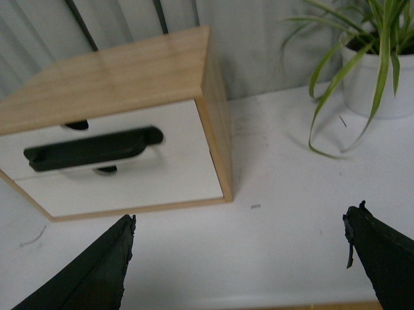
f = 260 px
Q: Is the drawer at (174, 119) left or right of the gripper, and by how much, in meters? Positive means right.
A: -0.049
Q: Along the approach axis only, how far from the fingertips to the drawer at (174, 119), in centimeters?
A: 21.8
